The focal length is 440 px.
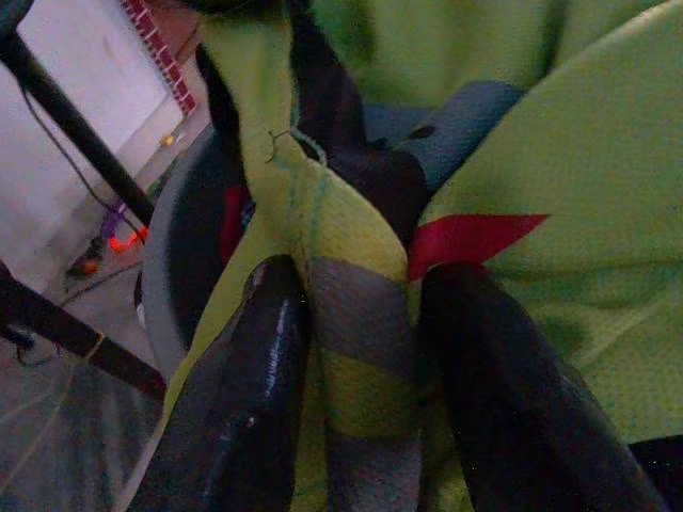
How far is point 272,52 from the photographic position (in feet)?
0.40

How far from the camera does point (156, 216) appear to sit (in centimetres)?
25.0

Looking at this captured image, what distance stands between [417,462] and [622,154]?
0.243 feet

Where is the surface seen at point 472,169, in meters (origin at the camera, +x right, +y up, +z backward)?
(0.027, 0.018, -0.092)

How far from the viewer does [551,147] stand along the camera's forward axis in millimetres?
90

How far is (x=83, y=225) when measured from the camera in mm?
1128

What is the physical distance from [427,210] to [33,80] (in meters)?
0.70

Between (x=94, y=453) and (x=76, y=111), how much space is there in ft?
1.99

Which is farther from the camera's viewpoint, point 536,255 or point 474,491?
point 536,255

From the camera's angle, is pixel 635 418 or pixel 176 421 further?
pixel 635 418

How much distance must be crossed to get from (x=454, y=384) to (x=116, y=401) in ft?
3.10

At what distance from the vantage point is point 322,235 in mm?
77

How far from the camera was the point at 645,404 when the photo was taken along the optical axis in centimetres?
8.3

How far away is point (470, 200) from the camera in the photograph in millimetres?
91

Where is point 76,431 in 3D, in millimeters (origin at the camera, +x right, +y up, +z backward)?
(-515, -336, -832)

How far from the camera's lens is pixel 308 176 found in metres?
0.08

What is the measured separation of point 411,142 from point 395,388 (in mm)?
56

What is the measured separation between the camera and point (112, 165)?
2.370 feet

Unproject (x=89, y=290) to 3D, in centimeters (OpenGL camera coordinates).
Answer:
(-59.8, -8.0, -101.3)

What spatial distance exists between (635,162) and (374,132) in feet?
0.21

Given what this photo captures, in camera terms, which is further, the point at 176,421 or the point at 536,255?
the point at 536,255
